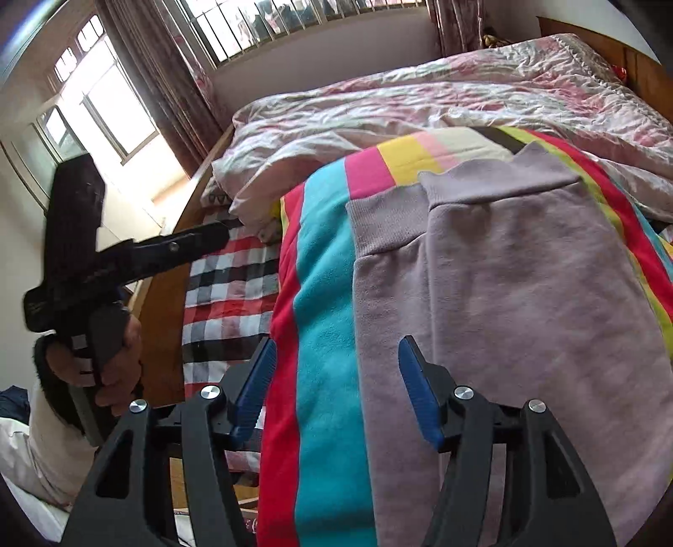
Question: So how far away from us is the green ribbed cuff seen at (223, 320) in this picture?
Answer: Can't see any green ribbed cuff

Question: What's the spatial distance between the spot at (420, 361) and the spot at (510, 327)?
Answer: Roughly 60 millimeters

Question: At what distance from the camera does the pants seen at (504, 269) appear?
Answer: Roughly 126 millimeters

